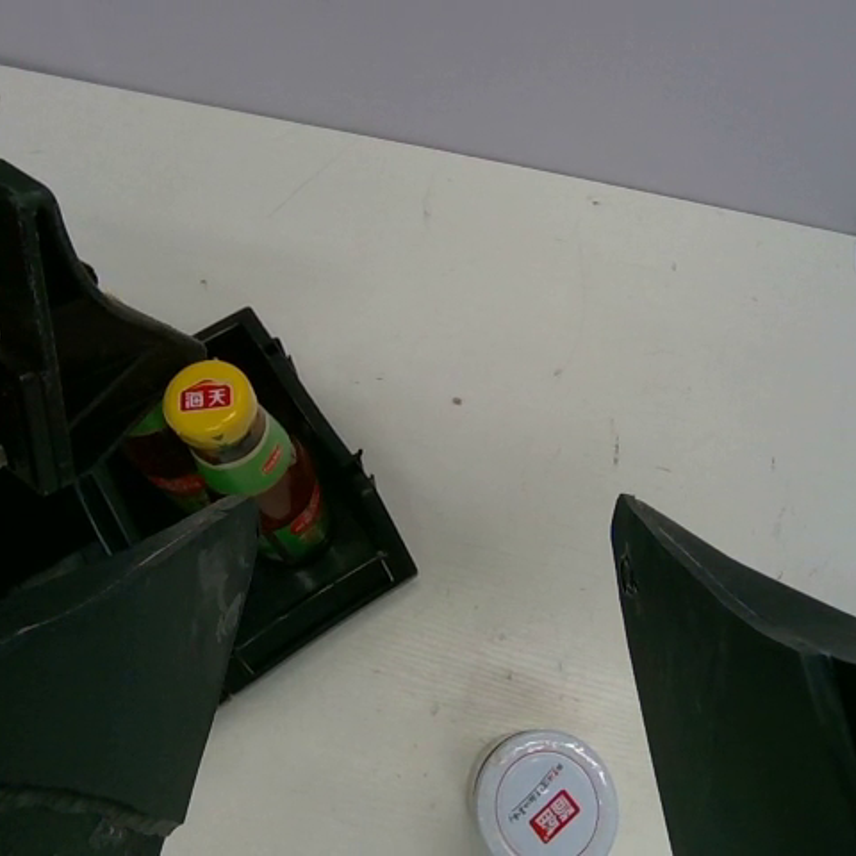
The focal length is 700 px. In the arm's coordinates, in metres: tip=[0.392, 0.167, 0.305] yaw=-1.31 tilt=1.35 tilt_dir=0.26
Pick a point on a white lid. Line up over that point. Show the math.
White lid: at (543, 785)
Where the gripper would land: (445, 684)
Error right in the image ~ 0.044 m
Error up in the image ~ -0.052 m
Image right, in the arm's axes = (cos(yaw), sin(yaw)) = (cos(-1.31), sin(-1.31)) = (0.258, -0.966)
Image up, in the arm's axes = (-sin(yaw), cos(yaw)) = (0.966, 0.258)
Move = error right * image right + error up * image up = 0.044 * (0.258, -0.966) + (-0.052) * (0.966, 0.258) = (-0.039, -0.056) m
Target = tip + move = (0.392, 0.167) + (-0.039, -0.056) = (0.353, 0.111) m
Distance to move = sqrt((-0.039)**2 + (-0.056)**2) = 0.068 m
Lined up to begin with (within 0.02 m)? 0.068 >= 0.02, so no
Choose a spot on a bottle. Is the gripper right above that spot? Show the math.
Bottle: at (245, 455)
Where the gripper would land: (445, 684)
Error right in the image ~ -0.081 m
Error up in the image ~ 0.067 m
Image right, in the arm's axes = (cos(yaw), sin(yaw)) = (cos(-1.31), sin(-1.31)) = (0.258, -0.966)
Image up, in the arm's axes = (-sin(yaw), cos(yaw)) = (0.966, 0.258)
Move = error right * image right + error up * image up = -0.081 * (0.258, -0.966) + 0.067 * (0.966, 0.258) = (0.044, 0.096) m
Target = tip + move = (0.392, 0.167) + (0.044, 0.096) = (0.436, 0.263) m
Distance to move = sqrt(0.044**2 + 0.096**2) = 0.106 m
Lined up (within 0.02 m)? 0.106 >= 0.02, so no
